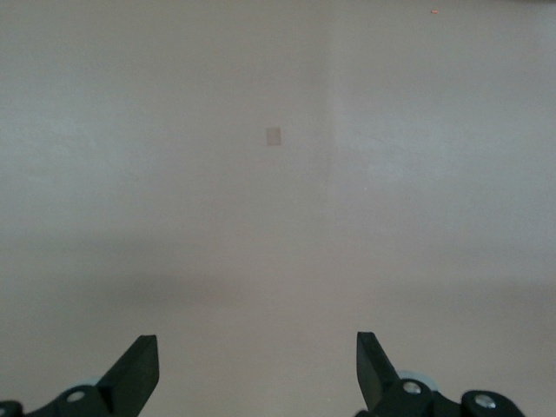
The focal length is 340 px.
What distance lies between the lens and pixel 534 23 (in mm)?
568

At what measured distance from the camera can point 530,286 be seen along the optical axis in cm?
60.2

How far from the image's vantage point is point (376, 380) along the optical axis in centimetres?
11.6

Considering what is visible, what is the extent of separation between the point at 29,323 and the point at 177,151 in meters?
0.384

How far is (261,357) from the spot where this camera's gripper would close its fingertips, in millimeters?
466

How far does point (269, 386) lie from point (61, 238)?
43.7 cm

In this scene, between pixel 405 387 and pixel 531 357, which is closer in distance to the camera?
pixel 405 387

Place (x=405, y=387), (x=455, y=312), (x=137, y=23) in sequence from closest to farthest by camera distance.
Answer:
(x=405, y=387), (x=137, y=23), (x=455, y=312)

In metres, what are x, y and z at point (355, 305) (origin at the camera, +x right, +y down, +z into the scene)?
(0.131, 0.163, 0.589)

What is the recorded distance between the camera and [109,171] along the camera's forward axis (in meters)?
0.551

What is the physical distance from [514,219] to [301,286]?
15.57 inches

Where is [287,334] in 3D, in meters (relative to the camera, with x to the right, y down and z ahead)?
(0.013, 0.213, 0.587)

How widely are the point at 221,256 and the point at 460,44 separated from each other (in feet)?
1.773

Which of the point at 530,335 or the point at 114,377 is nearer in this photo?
the point at 114,377

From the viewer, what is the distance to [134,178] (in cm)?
55.4

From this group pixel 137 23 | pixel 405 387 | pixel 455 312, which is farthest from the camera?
pixel 455 312

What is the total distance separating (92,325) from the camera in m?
0.570

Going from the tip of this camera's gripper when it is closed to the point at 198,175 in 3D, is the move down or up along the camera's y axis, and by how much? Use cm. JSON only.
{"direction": "up", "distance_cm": 12.3}

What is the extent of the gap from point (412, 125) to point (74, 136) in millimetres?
561

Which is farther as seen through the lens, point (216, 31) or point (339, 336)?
point (339, 336)

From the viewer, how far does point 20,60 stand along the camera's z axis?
0.532 metres

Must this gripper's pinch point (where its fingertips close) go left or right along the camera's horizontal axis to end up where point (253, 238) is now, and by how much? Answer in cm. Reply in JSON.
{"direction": "left", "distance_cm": 3.6}

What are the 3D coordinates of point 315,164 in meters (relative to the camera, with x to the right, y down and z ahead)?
(0.059, -0.080, 0.567)

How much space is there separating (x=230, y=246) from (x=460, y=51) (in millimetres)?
509

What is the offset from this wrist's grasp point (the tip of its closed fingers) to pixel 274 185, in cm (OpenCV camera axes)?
(-0.1, -10.7, 40.2)

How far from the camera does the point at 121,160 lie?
0.551 metres

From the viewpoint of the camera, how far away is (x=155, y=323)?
57.5cm
